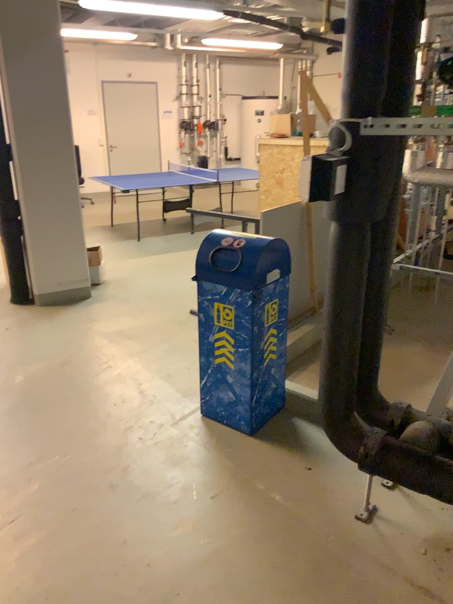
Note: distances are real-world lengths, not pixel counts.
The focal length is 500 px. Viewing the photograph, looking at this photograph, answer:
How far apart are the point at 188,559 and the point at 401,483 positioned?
898mm

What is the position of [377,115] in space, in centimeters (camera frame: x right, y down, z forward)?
(56, -66, 184)

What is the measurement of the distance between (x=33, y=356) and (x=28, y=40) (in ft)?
8.15

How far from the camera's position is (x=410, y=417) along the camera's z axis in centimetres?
223

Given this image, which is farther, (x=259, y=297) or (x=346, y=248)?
(x=259, y=297)

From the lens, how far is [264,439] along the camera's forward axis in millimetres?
2738

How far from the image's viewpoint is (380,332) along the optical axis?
2.21m

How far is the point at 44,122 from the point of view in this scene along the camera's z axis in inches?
165

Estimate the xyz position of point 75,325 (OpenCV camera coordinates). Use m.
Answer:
(-1.24, 0.25, 4.16)

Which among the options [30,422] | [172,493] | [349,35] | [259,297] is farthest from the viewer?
[30,422]

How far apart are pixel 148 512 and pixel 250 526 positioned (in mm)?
454

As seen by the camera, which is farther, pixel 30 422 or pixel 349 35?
pixel 30 422

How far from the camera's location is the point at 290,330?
3928 millimetres

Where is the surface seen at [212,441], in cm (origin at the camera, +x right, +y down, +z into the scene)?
(-7, 79, 272)

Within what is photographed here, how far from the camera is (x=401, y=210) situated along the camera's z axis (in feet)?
13.4

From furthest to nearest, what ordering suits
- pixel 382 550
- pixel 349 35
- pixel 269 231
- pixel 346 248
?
pixel 269 231
pixel 382 550
pixel 346 248
pixel 349 35

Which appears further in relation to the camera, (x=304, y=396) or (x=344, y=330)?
(x=304, y=396)

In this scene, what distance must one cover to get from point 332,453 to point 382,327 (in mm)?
754

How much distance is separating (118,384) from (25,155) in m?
2.27

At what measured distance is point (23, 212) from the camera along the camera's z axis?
14.6 ft

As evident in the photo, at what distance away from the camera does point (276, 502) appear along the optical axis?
7.48 feet

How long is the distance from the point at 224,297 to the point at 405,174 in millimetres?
1639

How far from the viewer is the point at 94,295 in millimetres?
4836
